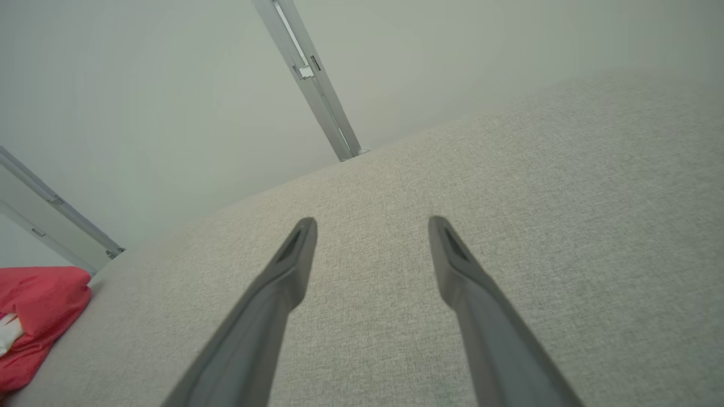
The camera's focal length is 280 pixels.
Q1. how far is it the spot at x=164, y=187 to the spot at x=539, y=217
Measure in cm.
A1. 100.7 cm

Q2. Tell me which of the spot at x=164, y=187 and the spot at x=138, y=27 is more distant from the lens.
A2. The spot at x=164, y=187

Q3. I'd like to know the distance between the spot at x=138, y=27 and the spot at x=528, y=51. Measure in cm.
A3. 88.3 cm

Q4. how far is it the spot at x=623, y=111 to the spot at x=175, y=311
Measure in cm.
A4. 53.4 cm

Q5. Would you say the spot at x=528, y=51 is behind the spot at x=175, y=311, depth-wise, from the camera's view?
A5. Yep

Q6. Need to know the nearer one: the spot at x=539, y=217 or the spot at x=406, y=143.
A6. The spot at x=539, y=217

